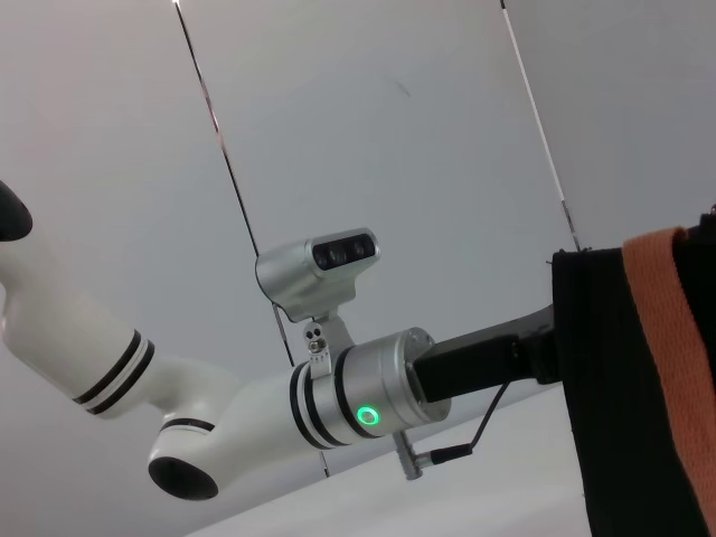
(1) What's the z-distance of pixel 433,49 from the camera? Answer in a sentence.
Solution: The z-distance from the camera to pixel 433,49 is 90.0 centimetres.
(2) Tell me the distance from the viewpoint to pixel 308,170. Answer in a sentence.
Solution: The camera sees pixel 308,170 at a depth of 85.4 centimetres.
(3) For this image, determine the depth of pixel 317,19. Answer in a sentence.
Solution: Pixel 317,19 appears at a camera distance of 86.7 centimetres.
